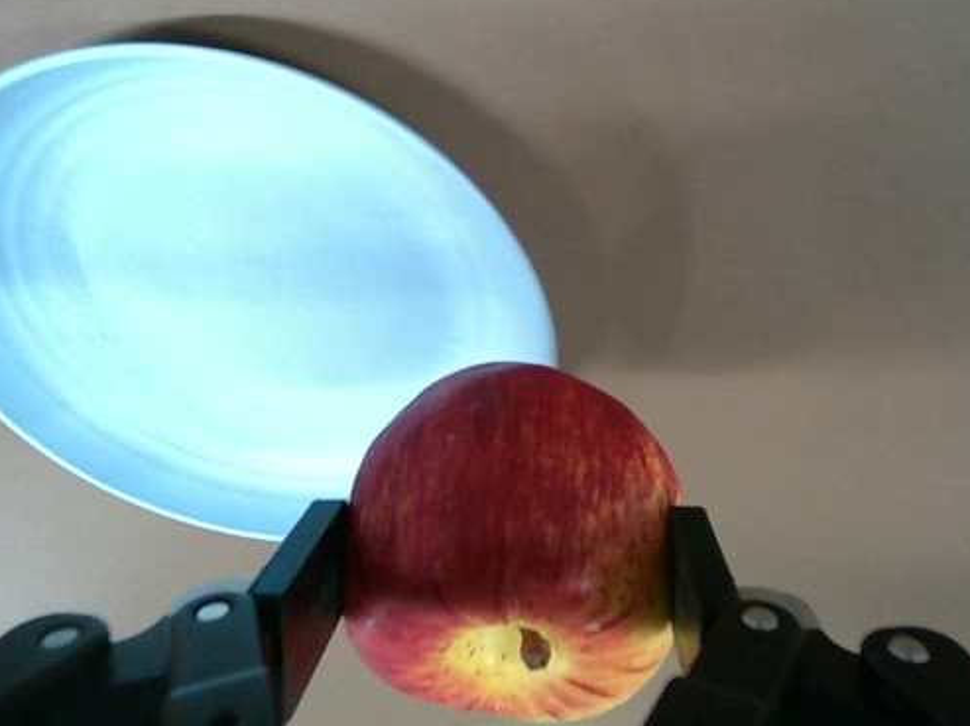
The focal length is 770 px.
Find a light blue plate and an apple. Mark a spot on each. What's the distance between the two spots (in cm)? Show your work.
Light blue plate: at (215, 290), depth ≈ 25.6 cm
Apple: at (512, 542), depth ≈ 13.4 cm
Gap across the image ≈ 11.5 cm
Depth gap = 25.6 − 13.4 = 12.2 cm
Distance = √(gap across the image² + depth gap²) = √(11.5² + 12.2²) = 16.8 cm
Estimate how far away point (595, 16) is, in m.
0.201
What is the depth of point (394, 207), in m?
0.232
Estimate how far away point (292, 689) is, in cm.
12.5
